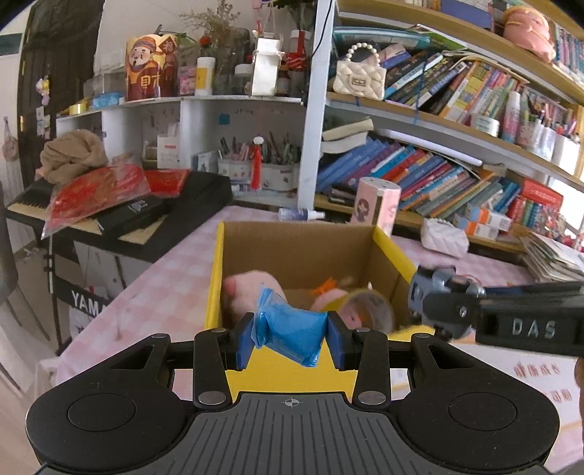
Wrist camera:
<question>What is the Euclidean distance between the blue packet @ x=289, y=329 and the pink plush toy @ x=252, y=288?</question>
<answer>187 mm.</answer>
<question>I'm trying to tell which is farther from the camera, the spot at x=221, y=178 or the blue packet @ x=289, y=329.</question>
<answer>The spot at x=221, y=178.</answer>
<question>Find out if the spot at x=440, y=96 is farther than 400 mm from the camera</question>
<answer>Yes.</answer>
<question>please estimate depth for the spot at x=81, y=152</question>
<answer>718 mm.</answer>
<question>Is the yellow cardboard box @ x=218, y=277 in excess of 500 mm from the lens?</question>
<answer>No.</answer>
<question>Estimate the camera's range to the pink plush toy @ x=252, y=288.</question>
<answer>309 mm.</answer>
